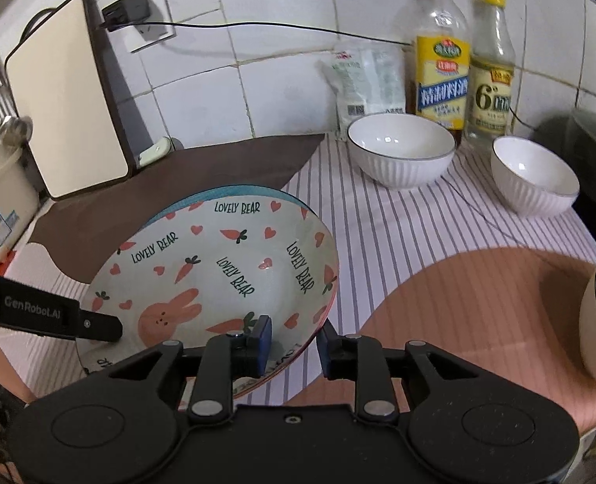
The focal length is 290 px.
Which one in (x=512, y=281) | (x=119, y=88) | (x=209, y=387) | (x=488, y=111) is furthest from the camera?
(x=119, y=88)

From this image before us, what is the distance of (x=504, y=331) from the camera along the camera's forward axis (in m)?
0.18

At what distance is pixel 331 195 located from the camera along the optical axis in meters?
0.32

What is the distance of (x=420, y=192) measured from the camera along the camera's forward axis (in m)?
0.30

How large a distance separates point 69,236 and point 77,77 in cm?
26.4

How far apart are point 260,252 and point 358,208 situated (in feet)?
0.43

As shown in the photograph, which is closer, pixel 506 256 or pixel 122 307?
pixel 122 307

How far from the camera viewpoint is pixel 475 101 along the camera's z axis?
319 millimetres

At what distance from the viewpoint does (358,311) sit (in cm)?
22.1

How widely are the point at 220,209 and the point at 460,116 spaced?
33.3 centimetres

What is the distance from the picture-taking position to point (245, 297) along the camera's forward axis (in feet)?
0.65

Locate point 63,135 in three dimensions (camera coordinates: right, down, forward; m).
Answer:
(-0.424, -0.202, 0.374)

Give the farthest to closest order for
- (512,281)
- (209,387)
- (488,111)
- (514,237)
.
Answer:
(488,111), (514,237), (512,281), (209,387)

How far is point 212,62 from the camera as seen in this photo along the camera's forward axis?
1.171 feet

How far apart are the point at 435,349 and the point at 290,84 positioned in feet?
1.34

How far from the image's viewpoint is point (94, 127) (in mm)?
369

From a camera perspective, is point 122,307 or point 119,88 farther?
point 119,88

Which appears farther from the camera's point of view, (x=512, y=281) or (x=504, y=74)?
(x=504, y=74)

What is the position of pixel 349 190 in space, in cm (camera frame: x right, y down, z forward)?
(5.8, -5.9, 32.1)

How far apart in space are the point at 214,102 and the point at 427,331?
0.42 meters

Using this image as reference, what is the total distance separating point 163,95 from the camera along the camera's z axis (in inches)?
15.52

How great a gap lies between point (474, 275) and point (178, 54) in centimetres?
47.3

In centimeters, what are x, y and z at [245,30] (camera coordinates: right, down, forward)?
(-7.0, -29.6, 32.1)
